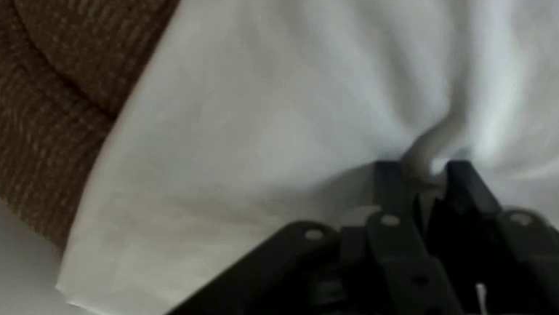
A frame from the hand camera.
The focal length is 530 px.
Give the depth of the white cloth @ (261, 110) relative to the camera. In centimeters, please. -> 15.5 centimeters
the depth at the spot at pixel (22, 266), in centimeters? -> 33.8 centimeters
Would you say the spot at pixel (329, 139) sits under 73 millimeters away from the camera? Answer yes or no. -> no
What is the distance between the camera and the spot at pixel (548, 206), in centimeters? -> 15.2 centimeters
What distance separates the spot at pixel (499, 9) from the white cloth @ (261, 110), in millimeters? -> 70 millimeters
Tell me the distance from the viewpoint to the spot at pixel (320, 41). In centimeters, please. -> 14.6 centimeters
